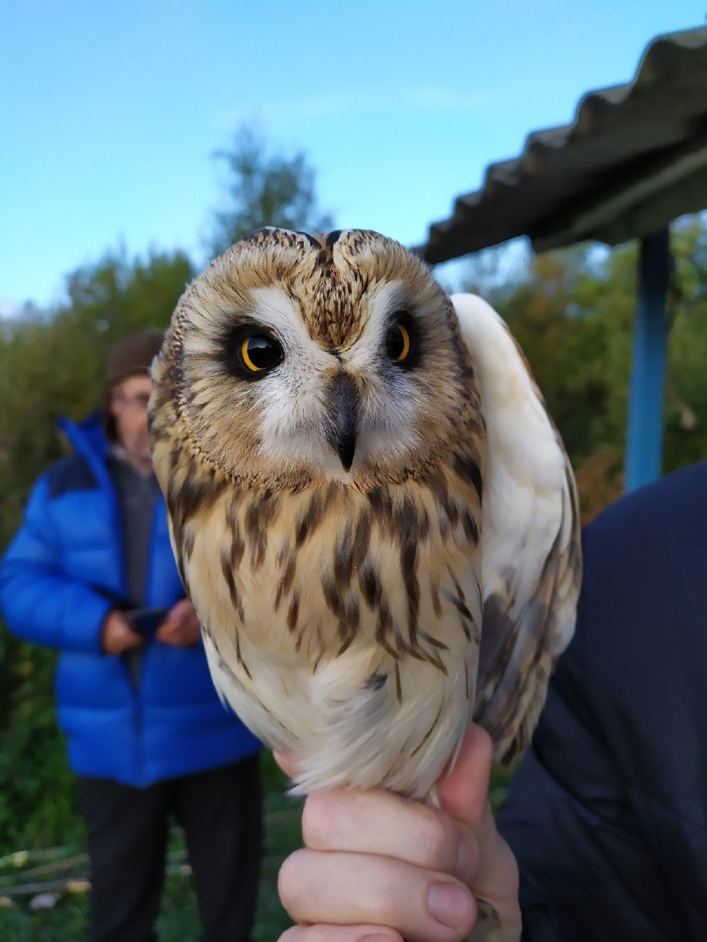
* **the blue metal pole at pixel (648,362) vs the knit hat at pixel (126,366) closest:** knit hat
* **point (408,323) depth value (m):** 0.848
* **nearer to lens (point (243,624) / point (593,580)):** point (243,624)
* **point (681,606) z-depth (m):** 1.041
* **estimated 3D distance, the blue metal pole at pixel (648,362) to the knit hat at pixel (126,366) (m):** 1.246
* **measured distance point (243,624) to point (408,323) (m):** 0.360
